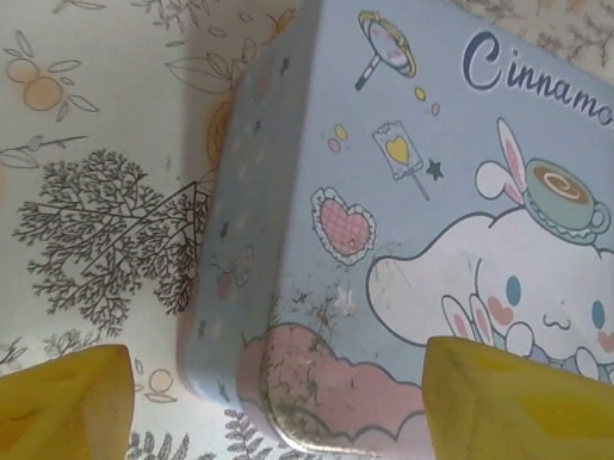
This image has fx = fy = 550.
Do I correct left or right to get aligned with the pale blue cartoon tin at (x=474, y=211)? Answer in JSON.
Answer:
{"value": "right"}
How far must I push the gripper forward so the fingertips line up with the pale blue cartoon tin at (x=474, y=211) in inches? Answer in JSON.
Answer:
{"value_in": 2.4}
